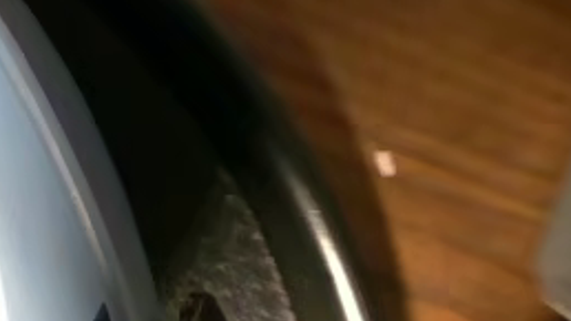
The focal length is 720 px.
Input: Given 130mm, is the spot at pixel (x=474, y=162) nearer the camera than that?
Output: no
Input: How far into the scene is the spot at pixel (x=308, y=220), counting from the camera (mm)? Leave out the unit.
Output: 161
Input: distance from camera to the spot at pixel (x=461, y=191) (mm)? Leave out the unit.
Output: 186
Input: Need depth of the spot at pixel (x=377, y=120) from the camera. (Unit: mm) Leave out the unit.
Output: 180
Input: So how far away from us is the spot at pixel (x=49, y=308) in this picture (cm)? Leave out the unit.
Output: 12.2
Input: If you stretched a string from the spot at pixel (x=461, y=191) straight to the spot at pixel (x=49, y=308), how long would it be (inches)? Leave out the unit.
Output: 4.2
